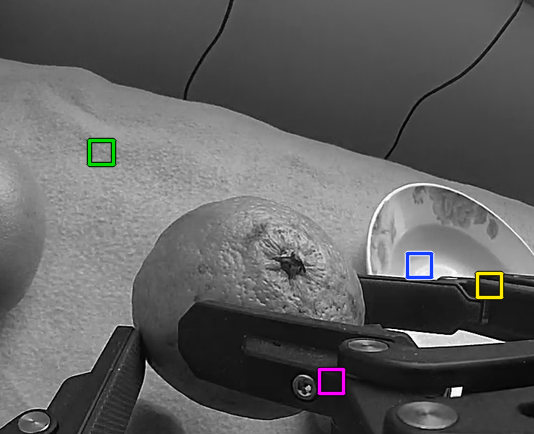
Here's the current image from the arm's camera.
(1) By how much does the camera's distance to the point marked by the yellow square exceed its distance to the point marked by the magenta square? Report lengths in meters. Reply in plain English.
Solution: The point marked by the yellow square is more remote from the camera than the point marked by the magenta square by 0.057 m.
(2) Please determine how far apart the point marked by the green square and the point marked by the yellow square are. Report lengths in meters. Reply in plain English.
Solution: From the point marked by the green square to the point marked by the yellow square it is 0.211 m.
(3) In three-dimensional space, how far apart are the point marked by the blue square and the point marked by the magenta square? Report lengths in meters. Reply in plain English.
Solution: The vector from the point marked by the blue square to the point marked by the magenta square has a length of 0.225 m.
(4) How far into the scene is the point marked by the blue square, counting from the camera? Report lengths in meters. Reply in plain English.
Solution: The camera sees the point marked by the blue square at a depth of 0.276 m.
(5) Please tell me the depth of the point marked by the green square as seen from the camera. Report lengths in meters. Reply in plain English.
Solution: The estimated depth of the point marked by the green square from the camera is 0.243 m.
